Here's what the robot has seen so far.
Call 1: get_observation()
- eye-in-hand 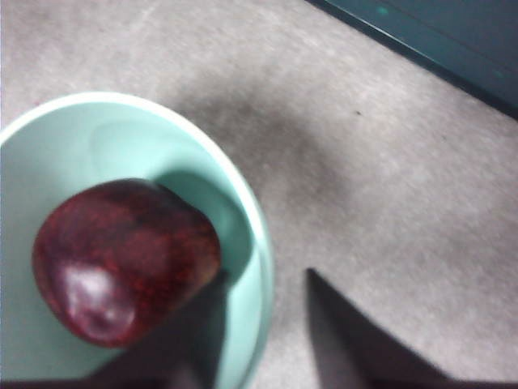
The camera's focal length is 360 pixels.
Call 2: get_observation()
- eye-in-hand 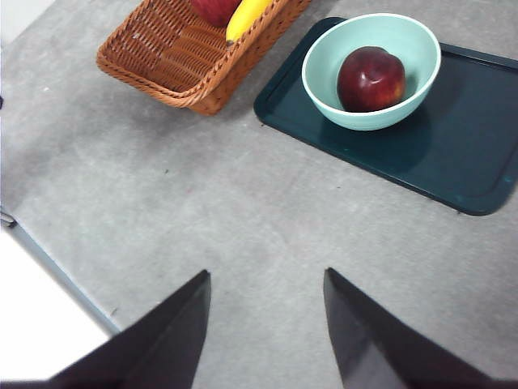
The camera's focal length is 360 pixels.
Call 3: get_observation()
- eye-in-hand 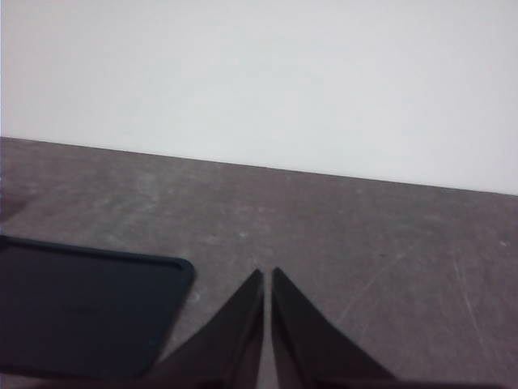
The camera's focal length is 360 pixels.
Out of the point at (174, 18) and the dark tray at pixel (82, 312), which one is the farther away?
The point at (174, 18).
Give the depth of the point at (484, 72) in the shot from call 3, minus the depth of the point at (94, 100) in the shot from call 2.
11.5 cm.
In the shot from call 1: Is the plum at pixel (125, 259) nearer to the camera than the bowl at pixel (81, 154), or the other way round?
The plum.
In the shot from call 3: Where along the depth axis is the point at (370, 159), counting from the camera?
71.5 cm.
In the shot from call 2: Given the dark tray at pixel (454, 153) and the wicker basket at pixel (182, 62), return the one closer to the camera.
The dark tray.
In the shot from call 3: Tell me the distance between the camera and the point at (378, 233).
53.8 cm.
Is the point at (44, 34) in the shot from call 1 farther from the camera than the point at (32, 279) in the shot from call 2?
No.
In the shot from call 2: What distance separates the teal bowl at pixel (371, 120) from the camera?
31.5 cm.
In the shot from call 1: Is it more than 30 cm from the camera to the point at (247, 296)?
No.
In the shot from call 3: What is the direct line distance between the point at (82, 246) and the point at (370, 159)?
52.3 cm.
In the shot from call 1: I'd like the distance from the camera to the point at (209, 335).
9.4 cm.
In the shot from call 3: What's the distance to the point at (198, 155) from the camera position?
74.4 cm.
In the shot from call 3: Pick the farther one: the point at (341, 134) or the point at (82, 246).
The point at (341, 134).
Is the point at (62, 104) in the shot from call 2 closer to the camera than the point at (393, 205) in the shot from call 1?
No.
